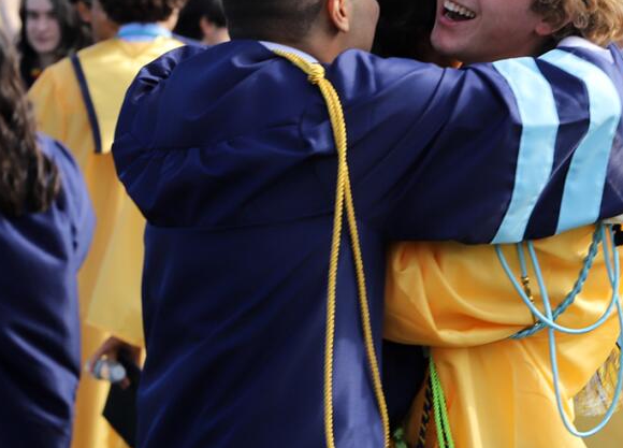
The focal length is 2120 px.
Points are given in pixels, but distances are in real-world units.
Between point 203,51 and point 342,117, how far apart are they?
11.9 inches

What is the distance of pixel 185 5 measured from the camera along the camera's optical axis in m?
7.21

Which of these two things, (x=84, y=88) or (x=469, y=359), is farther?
(x=84, y=88)

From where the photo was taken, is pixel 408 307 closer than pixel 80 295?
Yes

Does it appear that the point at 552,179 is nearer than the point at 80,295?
Yes

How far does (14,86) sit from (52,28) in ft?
7.60

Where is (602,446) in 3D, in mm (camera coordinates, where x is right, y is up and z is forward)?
(739, -566, 5363)

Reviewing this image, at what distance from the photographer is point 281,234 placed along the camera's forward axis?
3.12 metres

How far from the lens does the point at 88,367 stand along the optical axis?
5627 mm

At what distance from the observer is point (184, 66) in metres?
3.26

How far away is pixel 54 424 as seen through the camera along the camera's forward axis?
20.0 feet

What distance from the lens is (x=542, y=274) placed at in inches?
127

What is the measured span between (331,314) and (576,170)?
43 cm

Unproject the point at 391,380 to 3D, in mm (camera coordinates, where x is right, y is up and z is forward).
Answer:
(126, -247, 3329)

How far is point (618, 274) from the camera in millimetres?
3352

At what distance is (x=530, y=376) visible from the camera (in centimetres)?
329

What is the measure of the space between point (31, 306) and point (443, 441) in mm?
2956

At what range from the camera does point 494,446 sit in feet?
10.7

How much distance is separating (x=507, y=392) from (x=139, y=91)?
2.50 feet

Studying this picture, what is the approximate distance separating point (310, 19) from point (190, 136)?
0.26 meters

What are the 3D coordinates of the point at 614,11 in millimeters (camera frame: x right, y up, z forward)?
(486, 341, 3387)
